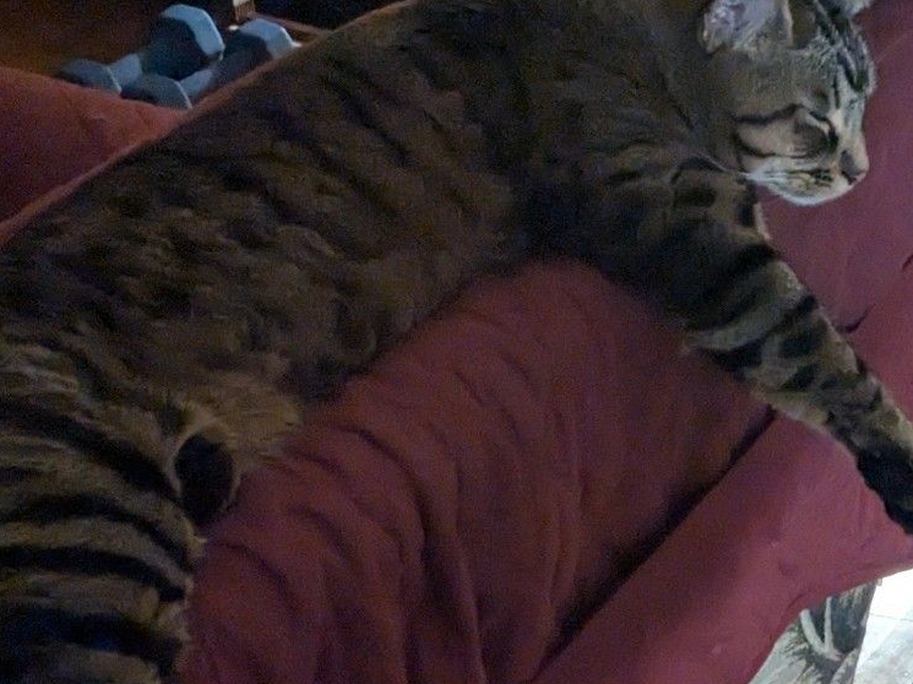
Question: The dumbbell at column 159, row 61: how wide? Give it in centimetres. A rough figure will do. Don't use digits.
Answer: Ten centimetres

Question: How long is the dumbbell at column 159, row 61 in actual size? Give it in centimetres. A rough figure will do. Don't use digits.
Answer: Nineteen centimetres

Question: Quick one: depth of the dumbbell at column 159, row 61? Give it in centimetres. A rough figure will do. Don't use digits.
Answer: Two hundred eighty centimetres

